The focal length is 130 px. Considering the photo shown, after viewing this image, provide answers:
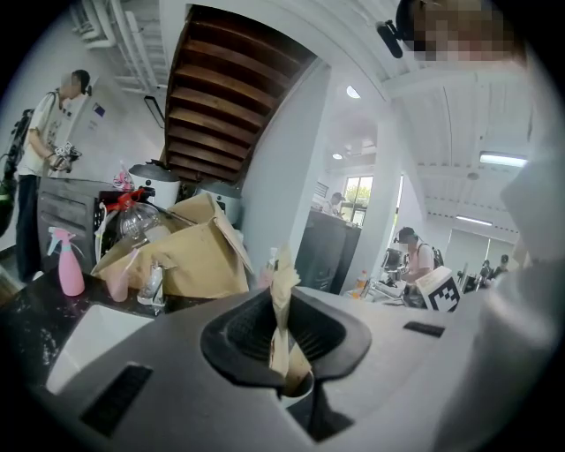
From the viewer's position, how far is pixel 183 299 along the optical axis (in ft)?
1.225

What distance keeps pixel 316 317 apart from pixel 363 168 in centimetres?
180.5

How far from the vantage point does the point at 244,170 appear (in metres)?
2.371

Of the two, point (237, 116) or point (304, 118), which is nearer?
point (304, 118)

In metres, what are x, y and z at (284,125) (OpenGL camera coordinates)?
(0.026, 1.166, -1.369)

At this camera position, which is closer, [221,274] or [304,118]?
[221,274]

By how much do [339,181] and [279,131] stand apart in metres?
0.981

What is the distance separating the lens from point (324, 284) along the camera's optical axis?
115.4 cm

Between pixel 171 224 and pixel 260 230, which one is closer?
pixel 171 224

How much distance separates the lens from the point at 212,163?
201.6cm

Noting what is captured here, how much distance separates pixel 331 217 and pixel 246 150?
166.6 cm

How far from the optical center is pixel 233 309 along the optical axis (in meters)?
0.060

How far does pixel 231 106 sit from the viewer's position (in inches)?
48.64

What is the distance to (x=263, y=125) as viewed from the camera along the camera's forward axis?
4.926 ft

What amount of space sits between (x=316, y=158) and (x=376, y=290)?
1236 mm

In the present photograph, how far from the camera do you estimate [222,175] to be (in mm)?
2178

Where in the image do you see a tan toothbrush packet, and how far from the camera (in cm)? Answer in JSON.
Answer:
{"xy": [283, 300], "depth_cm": 8.4}

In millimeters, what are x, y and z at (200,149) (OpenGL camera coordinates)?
(-1280, 1169, -1739)
